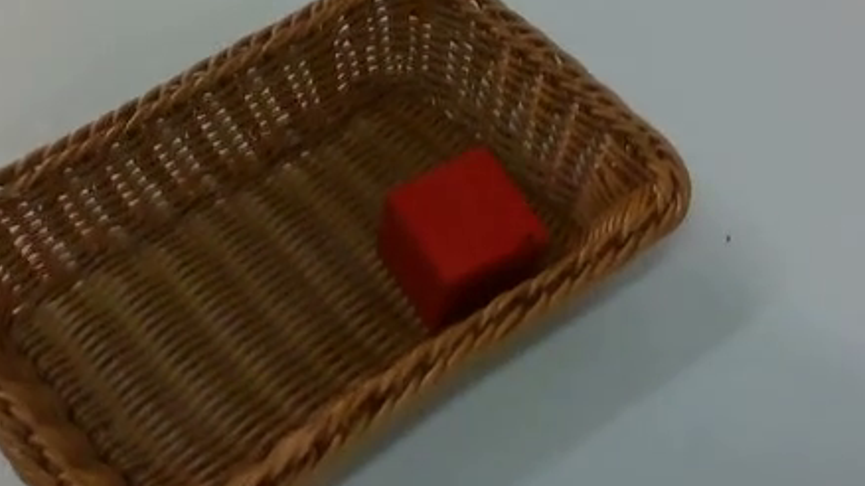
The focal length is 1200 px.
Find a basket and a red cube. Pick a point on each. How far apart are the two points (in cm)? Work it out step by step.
Basket: at (160, 307), depth ≈ 52.6 cm
Red cube: at (459, 230), depth ≈ 48.1 cm
Difference across the image ≈ 12.8 cm
Depth difference = 52.6 - 48.1 = 4.5 cm
Distance = √(difference across the image² + depth difference²) = √(12.8² + 4.5²) = 13.6 cm
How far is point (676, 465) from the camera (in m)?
0.493
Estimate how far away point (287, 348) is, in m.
0.513
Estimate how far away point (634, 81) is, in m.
0.611
